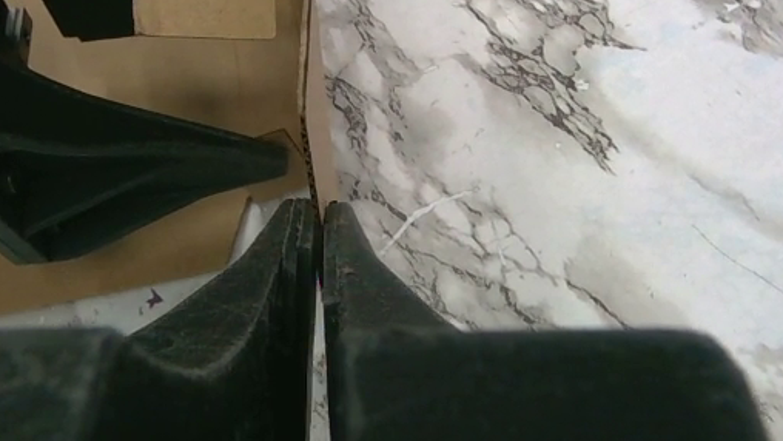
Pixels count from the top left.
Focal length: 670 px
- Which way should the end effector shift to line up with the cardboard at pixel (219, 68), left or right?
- left
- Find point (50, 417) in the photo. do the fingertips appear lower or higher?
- higher
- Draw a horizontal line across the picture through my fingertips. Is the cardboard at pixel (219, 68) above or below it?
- above
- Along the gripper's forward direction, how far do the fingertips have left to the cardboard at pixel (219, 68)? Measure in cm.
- 11.8 centimetres
